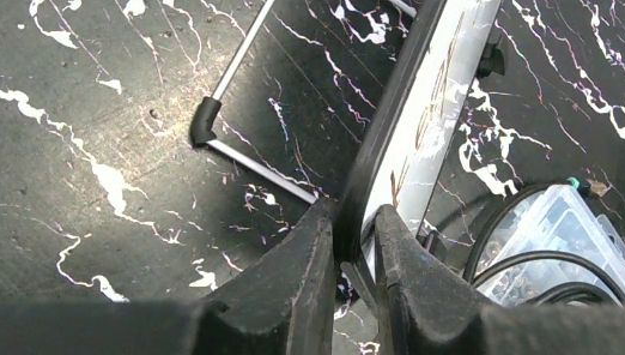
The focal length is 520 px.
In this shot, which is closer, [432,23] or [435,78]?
[432,23]

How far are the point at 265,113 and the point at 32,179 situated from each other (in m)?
0.124

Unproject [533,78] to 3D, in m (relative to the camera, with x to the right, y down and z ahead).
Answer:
(0.176, -0.078, 0.394)

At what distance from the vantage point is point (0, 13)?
0.266 m

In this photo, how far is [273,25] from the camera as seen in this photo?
317 millimetres

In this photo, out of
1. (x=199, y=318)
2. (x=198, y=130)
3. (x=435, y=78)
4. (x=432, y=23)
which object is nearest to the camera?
(x=199, y=318)

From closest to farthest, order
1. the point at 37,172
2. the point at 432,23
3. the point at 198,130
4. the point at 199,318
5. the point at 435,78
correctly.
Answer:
the point at 199,318, the point at 432,23, the point at 435,78, the point at 37,172, the point at 198,130

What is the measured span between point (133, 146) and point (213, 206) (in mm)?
53

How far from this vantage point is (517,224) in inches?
13.27

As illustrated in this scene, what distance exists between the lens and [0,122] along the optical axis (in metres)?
0.263

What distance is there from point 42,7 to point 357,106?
0.183 m

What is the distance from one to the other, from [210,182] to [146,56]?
7.7 cm

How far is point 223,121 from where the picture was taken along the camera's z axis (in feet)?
0.989

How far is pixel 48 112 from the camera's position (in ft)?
0.886

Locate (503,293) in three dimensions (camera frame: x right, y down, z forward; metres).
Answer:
(0.117, 0.070, 0.309)

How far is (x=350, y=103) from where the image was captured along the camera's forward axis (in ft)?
1.090

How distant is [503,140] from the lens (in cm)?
37.6

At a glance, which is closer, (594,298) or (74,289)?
(74,289)

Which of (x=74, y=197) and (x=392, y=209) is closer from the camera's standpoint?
(x=392, y=209)

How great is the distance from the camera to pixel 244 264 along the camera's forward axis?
300mm

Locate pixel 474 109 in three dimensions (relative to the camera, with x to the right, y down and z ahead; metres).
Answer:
(0.119, -0.050, 0.369)

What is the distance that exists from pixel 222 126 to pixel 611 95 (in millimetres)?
339

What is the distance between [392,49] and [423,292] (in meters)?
0.289
